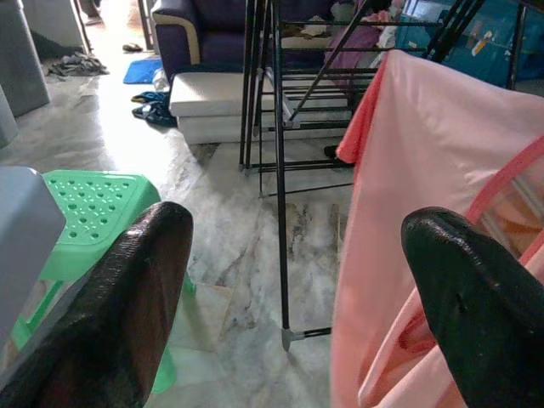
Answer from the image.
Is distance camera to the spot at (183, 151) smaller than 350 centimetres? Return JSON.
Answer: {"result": true}
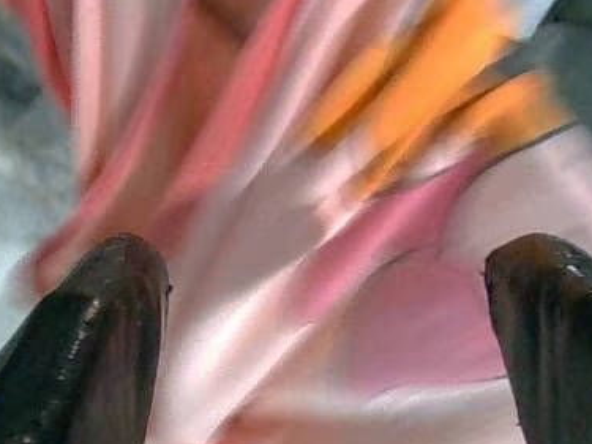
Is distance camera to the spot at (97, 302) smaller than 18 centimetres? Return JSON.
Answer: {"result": true}
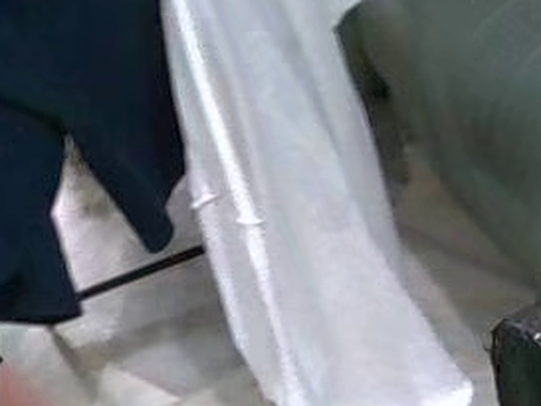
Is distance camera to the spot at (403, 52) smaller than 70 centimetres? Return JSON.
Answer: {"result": false}
